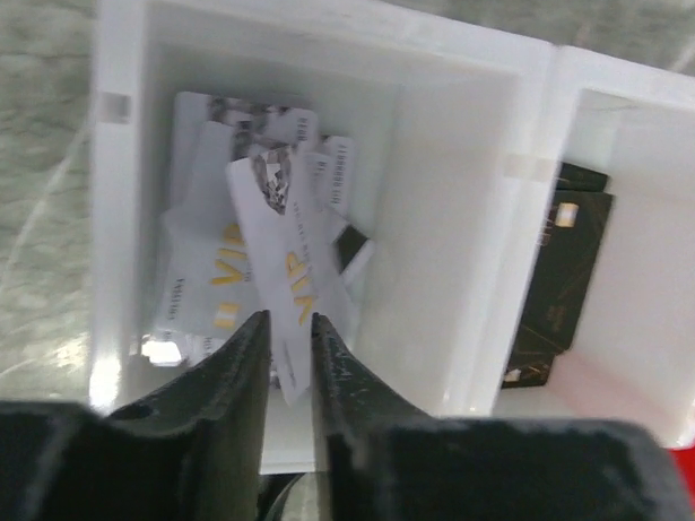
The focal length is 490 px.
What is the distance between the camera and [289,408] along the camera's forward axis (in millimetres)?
205

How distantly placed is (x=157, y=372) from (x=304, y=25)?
0.152 m

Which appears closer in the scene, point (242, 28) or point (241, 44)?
point (242, 28)

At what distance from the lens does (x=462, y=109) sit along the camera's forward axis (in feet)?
0.545

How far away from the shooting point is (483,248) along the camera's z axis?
15.5cm

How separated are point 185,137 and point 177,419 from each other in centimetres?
13.3

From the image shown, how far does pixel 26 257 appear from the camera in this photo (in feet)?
0.597

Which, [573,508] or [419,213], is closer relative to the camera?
[573,508]

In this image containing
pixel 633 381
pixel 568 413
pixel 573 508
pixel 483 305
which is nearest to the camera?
pixel 573 508

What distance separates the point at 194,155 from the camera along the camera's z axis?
0.588 feet

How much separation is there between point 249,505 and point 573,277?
0.212 m

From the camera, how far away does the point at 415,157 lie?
0.638 feet

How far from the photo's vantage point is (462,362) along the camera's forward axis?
16.6 centimetres

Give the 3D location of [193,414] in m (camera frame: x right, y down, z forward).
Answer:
(-0.024, 0.024, 0.073)

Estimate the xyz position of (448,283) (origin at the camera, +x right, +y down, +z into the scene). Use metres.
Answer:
(0.034, 0.008, 0.169)

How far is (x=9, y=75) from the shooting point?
0.164 metres

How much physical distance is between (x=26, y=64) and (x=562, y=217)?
23.4cm

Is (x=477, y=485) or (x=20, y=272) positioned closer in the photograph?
(x=477, y=485)

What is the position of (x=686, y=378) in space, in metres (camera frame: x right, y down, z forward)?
(0.143, 0.050, 0.216)

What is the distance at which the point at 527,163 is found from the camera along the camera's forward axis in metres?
0.150

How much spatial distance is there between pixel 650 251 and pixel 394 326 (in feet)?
0.418

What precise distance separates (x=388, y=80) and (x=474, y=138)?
0.198ft

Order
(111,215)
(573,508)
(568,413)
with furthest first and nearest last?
(568,413), (111,215), (573,508)
